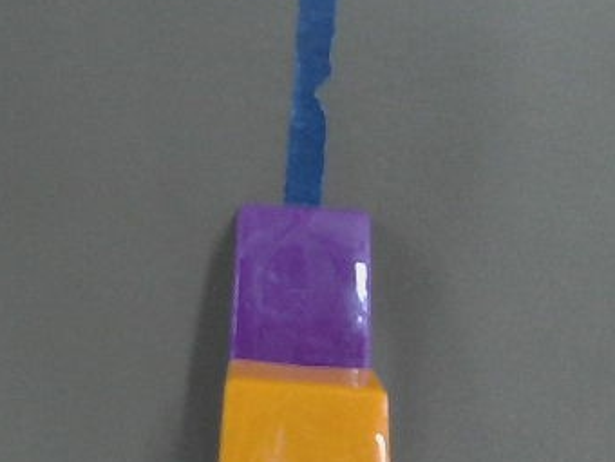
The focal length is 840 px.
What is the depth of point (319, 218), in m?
0.195
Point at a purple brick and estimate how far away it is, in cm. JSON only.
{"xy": [304, 256], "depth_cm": 19.1}
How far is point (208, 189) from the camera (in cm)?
21.7
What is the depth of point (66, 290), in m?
0.218
